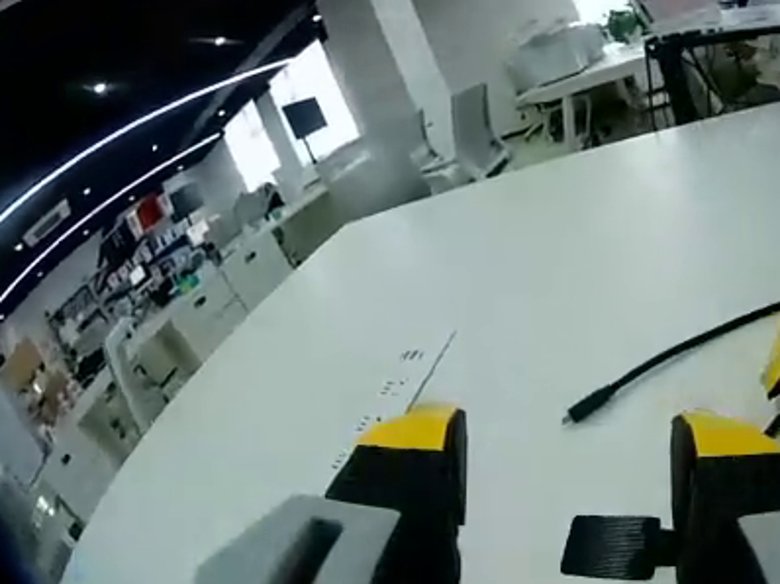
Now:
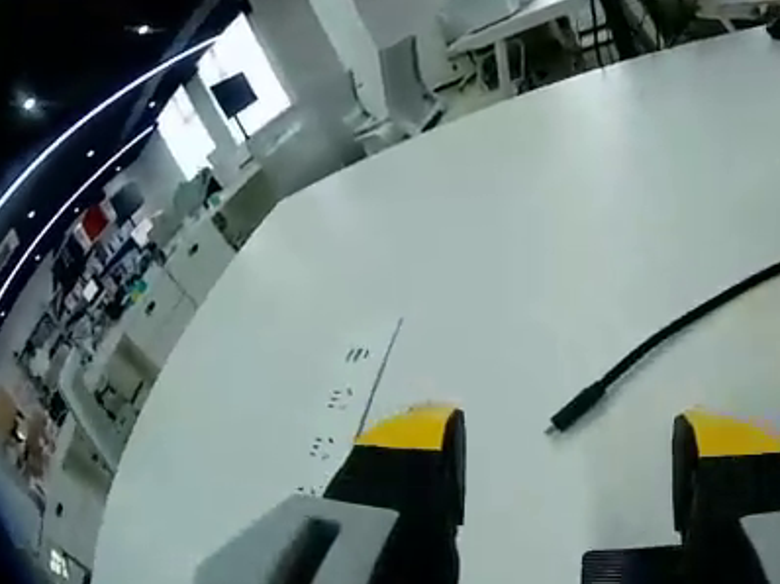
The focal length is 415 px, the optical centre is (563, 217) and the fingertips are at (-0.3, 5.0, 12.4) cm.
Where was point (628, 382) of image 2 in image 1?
[637, 387]
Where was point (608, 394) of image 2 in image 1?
[618, 395]
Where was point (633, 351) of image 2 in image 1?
[646, 362]
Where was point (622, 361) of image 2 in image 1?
[634, 369]
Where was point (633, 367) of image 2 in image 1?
[643, 376]
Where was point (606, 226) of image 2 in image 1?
[639, 267]
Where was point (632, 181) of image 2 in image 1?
[666, 232]
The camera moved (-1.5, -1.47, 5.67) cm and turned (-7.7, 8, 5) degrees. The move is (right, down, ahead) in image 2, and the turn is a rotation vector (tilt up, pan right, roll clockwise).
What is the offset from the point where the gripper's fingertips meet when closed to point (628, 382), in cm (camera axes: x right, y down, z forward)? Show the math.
Same point in image 1: (637, 387)
Lens distortion: small
With the camera's turn undone = (637, 387) rotated by (7.7, -8, -5) degrees = (588, 319)
Disparity in y = 319 − 382 = -63 px
Pixels from centre = 319 − 217 = 102 px
Depth = (focal length × move down − pixels from centre × move ahead) ÷ disparity = (415 × (-1.47) − 102 × 5.67) ÷ (-63) = (-610.05 − 578.34) ÷ (-63) = -1188.39 ÷ (-63) = 18.9 cm
Right of the camera ≈ 3.2 cm
Down from the camera ≈ 8.0 cm
Offset = (right, down, depth) − fingertips = (3.2, 8.0, 18.9) − (-0.3, 5.0, 12.4) = (3.5, 3.0, 6.5) cm
If I closed now, would that point be between the fingertips? no
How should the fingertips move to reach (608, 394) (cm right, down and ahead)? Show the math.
Same point in image 1: (618, 395)
Lens distortion: small
With the camera's turn undone = (618, 395) rotated by (7.7, -8, -5) degrees = (571, 328)
Disparity in y = 328 − 394 = -66 px
Pixels from centre = 328 − 217 = 111 px
Depth = (focal length × move down − pixels from centre × move ahead) ÷ disparity = (415 × (-1.47) − 111 × 5.67) ÷ (-66) = (-610.05 − 629.37) ÷ (-66) = -1239.42 ÷ (-66) = 18.8 cm
Right of the camera ≈ 2.2 cm
Down from the camera ≈ 8.6 cm
Offset = (right, down, depth) − fingertips = (2.2, 8.6, 18.8) − (-0.3, 5.0, 12.4) = (2.5, 3.6, 6.4) cm
If I closed now, would that point be between the fingertips? no
